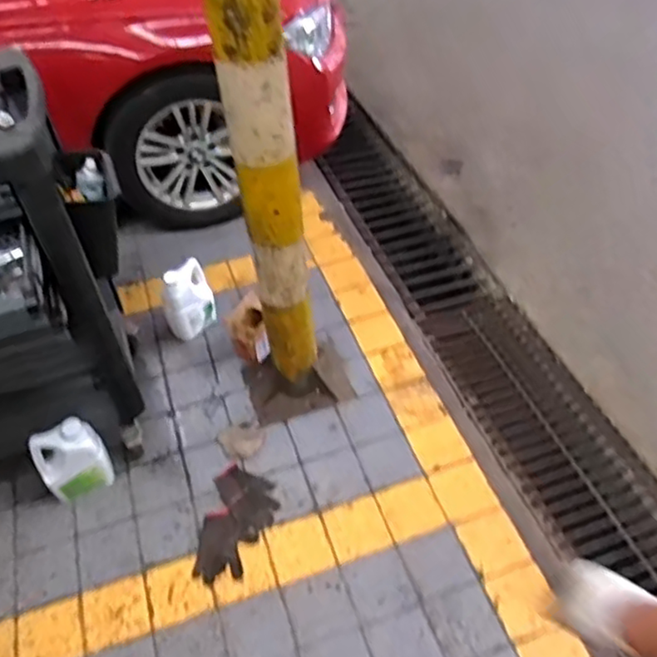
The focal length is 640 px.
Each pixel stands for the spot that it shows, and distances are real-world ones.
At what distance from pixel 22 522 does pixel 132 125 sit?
51.57 inches

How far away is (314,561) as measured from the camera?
1.564m

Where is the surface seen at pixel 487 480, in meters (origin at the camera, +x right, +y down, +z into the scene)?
(0.428, 0.408, 1.708)

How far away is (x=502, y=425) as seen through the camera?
1.890 m

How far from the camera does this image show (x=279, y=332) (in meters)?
1.732

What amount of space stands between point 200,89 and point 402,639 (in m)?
1.772

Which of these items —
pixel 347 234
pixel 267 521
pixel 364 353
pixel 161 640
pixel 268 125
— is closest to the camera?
pixel 268 125

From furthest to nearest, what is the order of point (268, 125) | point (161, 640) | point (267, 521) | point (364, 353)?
point (364, 353), point (267, 521), point (161, 640), point (268, 125)

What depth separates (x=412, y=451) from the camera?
5.852ft

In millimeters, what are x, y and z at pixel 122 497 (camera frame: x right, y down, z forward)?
(-546, 449, 1687)

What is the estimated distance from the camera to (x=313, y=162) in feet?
8.913

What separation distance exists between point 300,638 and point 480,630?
410 millimetres

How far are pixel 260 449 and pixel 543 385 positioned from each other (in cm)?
87.9

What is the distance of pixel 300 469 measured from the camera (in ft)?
5.689

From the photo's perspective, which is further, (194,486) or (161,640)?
(194,486)

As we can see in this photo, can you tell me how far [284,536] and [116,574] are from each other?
41.8cm

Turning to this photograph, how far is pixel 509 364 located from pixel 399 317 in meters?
0.385

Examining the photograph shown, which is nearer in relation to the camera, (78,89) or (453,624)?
(453,624)

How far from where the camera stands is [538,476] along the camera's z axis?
69.97 inches

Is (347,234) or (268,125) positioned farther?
(347,234)

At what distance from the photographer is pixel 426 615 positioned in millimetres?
1475

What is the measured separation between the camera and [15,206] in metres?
1.182

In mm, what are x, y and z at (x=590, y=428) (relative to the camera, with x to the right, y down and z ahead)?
(764, 293, 1858)
